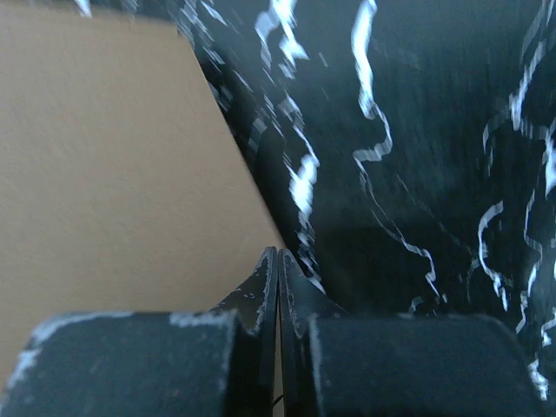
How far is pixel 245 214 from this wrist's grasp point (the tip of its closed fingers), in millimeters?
29

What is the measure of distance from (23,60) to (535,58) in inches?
7.59

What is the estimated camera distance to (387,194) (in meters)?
0.153

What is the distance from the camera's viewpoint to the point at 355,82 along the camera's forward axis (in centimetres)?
15.7

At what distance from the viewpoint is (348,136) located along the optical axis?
0.526 ft

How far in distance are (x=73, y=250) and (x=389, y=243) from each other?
0.126 metres

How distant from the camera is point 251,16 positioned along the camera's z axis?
0.185 meters

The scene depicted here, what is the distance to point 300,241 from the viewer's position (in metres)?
0.177

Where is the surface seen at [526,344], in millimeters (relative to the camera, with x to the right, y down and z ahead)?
(94, 50, 128)

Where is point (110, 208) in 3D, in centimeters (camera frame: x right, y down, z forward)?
(-6.5, -0.2, 12.9)

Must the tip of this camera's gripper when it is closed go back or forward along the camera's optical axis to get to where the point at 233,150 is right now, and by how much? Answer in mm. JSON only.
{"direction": "forward", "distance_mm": 26}

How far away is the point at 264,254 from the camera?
0.135 m

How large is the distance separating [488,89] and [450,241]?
6.1 centimetres

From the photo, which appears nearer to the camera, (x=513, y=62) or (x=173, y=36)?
(x=513, y=62)

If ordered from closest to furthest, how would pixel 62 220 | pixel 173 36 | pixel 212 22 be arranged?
pixel 62 220
pixel 173 36
pixel 212 22

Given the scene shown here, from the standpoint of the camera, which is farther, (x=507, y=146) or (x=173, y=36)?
(x=173, y=36)

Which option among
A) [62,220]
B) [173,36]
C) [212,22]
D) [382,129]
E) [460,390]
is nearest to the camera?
[460,390]

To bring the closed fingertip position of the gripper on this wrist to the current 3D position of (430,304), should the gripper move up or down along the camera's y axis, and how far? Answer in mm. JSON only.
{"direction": "down", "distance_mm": 20}

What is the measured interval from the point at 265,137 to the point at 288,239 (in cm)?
5.6

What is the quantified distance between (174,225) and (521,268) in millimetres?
137

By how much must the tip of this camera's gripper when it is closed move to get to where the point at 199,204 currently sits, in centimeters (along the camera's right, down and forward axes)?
(-3.5, -2.3, 0.3)

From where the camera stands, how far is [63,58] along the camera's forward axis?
14.0 centimetres

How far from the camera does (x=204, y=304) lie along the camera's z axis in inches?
5.37

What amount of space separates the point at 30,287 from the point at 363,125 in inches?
5.60

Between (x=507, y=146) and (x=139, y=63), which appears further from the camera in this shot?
(x=139, y=63)

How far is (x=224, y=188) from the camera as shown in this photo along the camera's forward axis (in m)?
0.164

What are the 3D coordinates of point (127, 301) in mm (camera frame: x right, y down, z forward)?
(-55, 32, 121)
